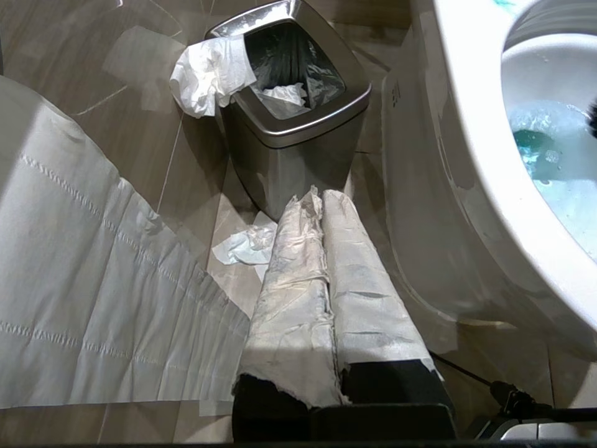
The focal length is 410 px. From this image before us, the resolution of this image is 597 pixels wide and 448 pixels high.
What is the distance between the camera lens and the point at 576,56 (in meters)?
0.51

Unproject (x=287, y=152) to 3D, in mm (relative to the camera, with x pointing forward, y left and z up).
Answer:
(557, 15, 99)

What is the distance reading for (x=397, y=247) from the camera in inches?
29.08

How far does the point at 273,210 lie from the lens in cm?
75.2

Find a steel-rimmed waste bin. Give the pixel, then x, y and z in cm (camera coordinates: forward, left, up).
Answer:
[291, 133], at (52.4, 0.9, 11.7)

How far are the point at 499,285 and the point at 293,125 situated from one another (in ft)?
1.00

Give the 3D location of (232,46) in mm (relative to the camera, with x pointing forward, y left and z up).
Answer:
(540, 89, 239)

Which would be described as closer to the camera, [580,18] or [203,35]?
[580,18]

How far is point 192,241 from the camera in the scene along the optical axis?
0.68m

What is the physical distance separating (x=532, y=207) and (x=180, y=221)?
0.46 metres

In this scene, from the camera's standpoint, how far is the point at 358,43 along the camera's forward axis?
99.2 centimetres

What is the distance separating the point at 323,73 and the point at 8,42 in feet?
1.48

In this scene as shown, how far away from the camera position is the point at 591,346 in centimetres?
30.9

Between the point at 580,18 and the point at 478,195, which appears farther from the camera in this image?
the point at 580,18

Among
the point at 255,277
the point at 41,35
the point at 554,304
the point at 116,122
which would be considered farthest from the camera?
the point at 255,277

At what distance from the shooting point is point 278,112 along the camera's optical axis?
0.58m

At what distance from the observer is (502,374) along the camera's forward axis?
67.0 centimetres

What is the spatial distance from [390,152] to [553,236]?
0.50m
